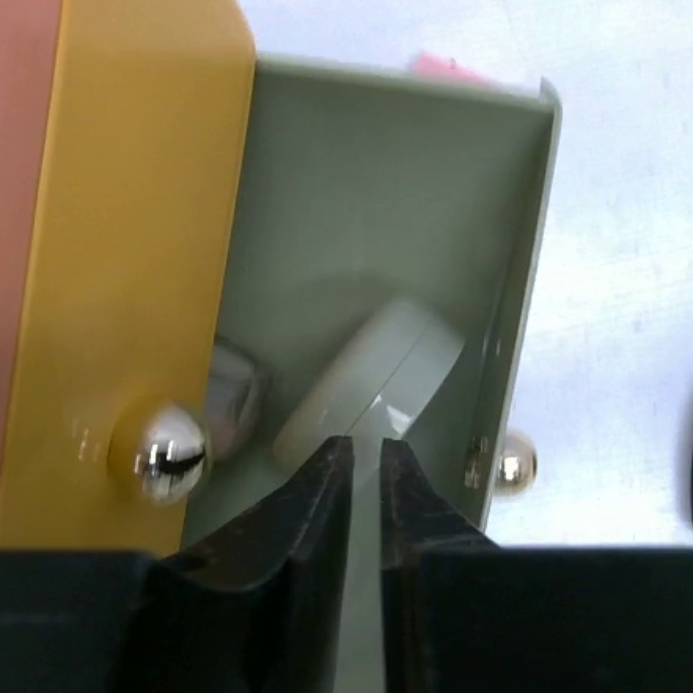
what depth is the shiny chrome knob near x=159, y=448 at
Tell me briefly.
About 0.136 m from the camera.
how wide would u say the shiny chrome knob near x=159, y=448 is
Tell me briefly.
Looks like 0.023 m.
